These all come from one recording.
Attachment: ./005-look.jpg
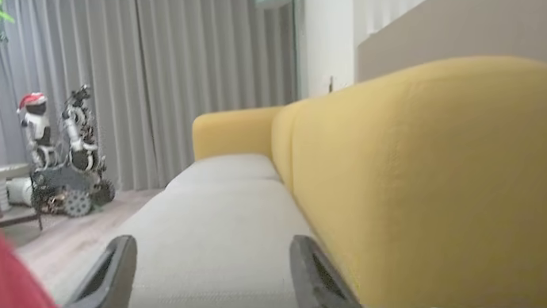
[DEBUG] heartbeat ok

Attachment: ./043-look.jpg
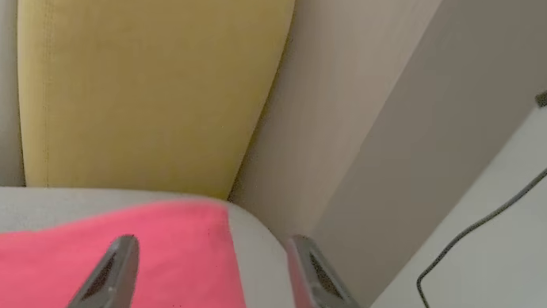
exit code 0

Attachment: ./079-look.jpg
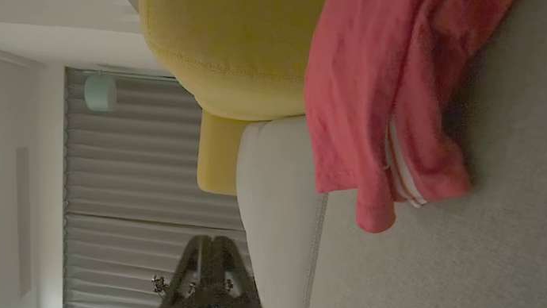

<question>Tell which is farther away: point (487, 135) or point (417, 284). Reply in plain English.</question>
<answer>Point (417, 284) is the farther one.</answer>
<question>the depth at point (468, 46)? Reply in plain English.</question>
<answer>About 20cm from the camera.</answer>
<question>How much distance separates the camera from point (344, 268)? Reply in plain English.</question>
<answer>Looks like 30cm.</answer>
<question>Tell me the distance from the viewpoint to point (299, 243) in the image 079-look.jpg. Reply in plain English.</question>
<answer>Depth: 41cm.</answer>
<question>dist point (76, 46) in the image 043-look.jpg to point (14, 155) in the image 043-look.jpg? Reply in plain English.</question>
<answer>Close to 21cm.</answer>
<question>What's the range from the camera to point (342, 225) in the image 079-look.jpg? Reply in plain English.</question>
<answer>Roughly 31cm from the viewpoint.</answer>
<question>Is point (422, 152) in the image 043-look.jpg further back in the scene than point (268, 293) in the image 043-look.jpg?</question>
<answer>yep</answer>
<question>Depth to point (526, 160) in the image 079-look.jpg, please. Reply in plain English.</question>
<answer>The depth is 17cm.</answer>
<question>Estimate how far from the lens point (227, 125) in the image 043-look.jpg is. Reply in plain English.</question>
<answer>Looks like 55cm.</answer>
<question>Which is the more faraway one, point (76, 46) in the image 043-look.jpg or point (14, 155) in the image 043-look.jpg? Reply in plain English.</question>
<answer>Point (14, 155) in the image 043-look.jpg is the farther one.</answer>
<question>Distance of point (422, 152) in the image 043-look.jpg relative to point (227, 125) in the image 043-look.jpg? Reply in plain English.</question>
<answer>Roughly 25cm.</answer>
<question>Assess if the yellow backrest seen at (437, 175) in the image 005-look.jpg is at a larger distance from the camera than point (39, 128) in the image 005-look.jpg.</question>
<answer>nope</answer>
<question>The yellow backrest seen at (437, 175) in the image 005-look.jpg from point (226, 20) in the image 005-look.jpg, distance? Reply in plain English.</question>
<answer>Best guess: 343cm.</answer>
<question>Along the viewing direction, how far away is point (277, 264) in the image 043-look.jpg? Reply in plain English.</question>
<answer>That's 44cm.</answer>
